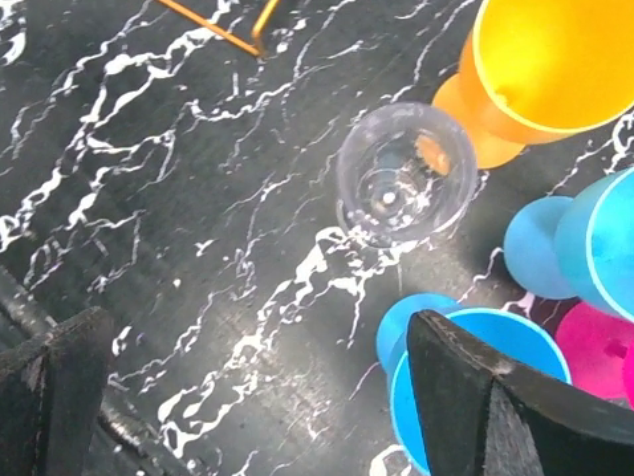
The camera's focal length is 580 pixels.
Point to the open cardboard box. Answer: I don't see an open cardboard box.
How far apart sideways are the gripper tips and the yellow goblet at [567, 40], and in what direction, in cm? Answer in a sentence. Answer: I need to move sideways to line up with the yellow goblet at [567, 40], and the move is 16.4cm right.
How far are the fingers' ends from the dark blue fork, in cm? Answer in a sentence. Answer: I'd need a view that shows the dark blue fork, and this one doesn't.
